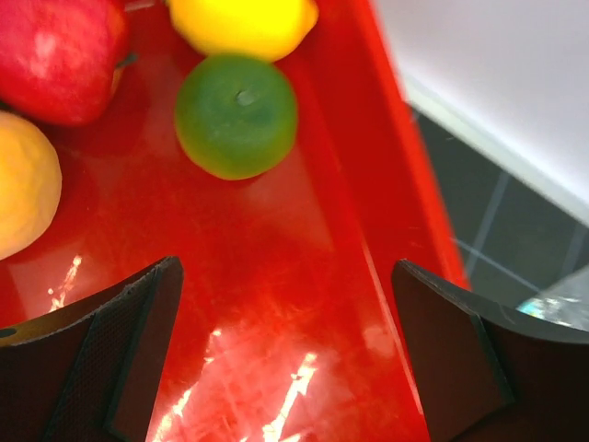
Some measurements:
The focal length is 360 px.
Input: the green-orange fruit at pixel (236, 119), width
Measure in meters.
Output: Somewhere near 0.070 m.
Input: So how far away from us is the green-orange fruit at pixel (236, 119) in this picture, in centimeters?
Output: Maybe 19.7 cm.
